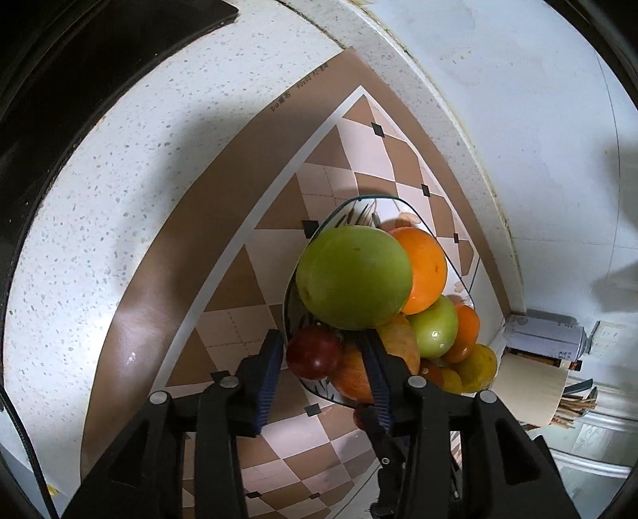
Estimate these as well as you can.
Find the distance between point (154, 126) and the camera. 10.5 cm
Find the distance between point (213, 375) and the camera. 13.9 cm
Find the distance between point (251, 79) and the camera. 13.2 cm
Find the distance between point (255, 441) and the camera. 15.6 cm
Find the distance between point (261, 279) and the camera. 15.2 cm
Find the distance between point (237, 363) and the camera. 14.7 cm
